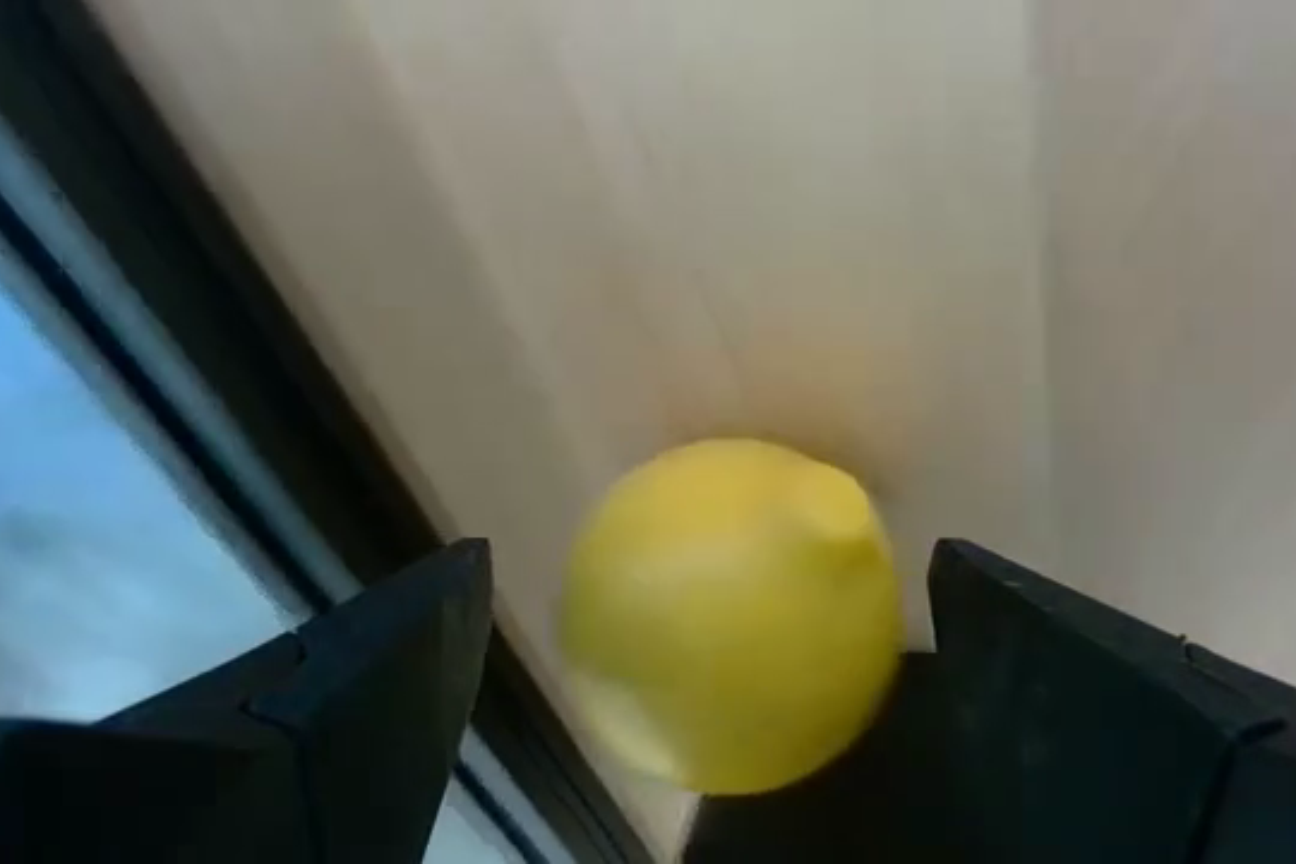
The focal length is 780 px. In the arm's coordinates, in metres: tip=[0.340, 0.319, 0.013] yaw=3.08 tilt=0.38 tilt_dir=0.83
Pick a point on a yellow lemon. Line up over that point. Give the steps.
Yellow lemon: pixel (728, 610)
Going straight down, the gripper lands at: (717, 574)
Offset right in the picture ≈ 0.004 m
Offset up in the picture ≈ 0.007 m (as if seen from straight overhead; perspective puts the point's pixel below the landing spot)
Picture right, in the arm's axes = (cos(yaw), sin(yaw)) = (cos(3.08), sin(3.08)) = (-0.998, 0.062)
Picture up, in the arm's axes = (-sin(yaw), cos(yaw)) = (-0.062, -0.998)
Move = offset right × picture right + offset up × picture up = 0.004 × (-0.998, 0.062) + 0.007 × (-0.062, -0.998) = (-0.004, -0.007) m
Target = tip + move = (0.340, 0.319) + (-0.004, -0.007) = (0.336, 0.312) m
Length of the move = √((-0.004)² + (-0.007)²) = 0.008 m
Lined up before moving (within 0.02 m)? 0.008 < 0.02, so yes
